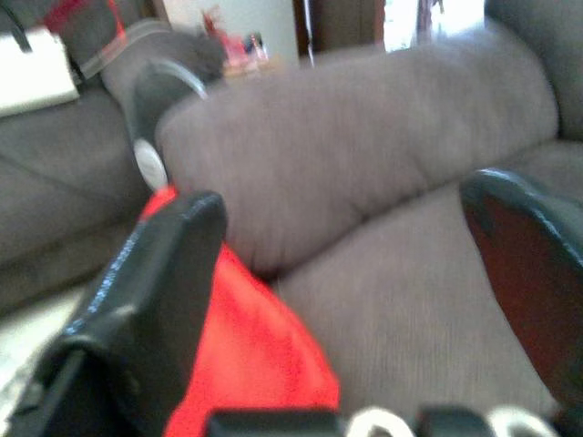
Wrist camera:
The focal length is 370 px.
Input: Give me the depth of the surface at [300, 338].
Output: It's roughly 9.6 inches from the lens.
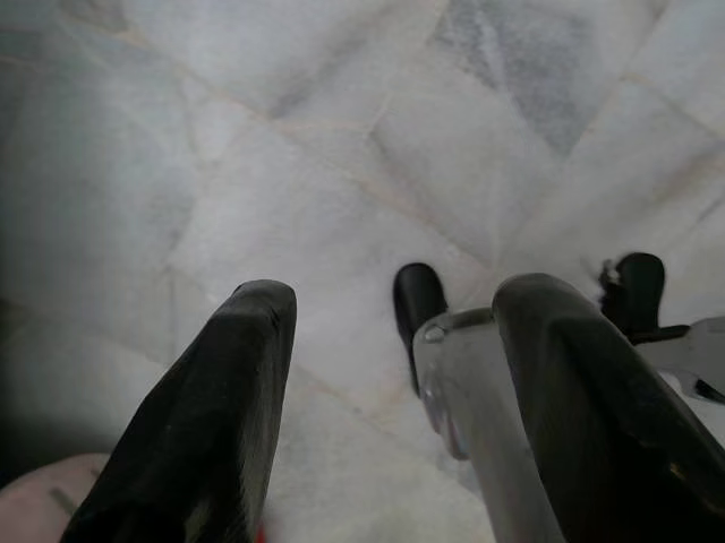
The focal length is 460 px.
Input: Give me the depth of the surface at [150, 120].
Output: It's roughly 24.9 inches from the lens.
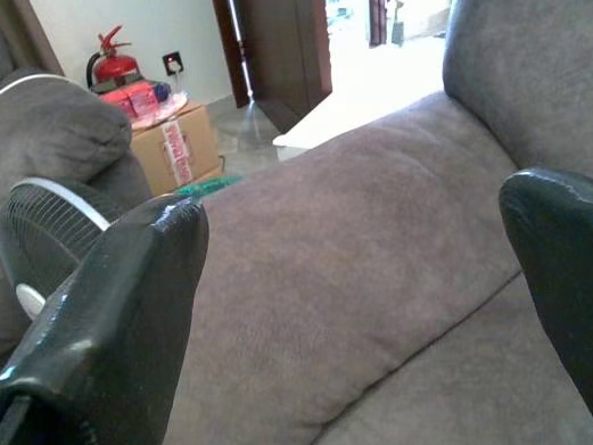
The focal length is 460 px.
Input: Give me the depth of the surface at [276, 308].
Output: It's roughly 15.9 inches from the lens.
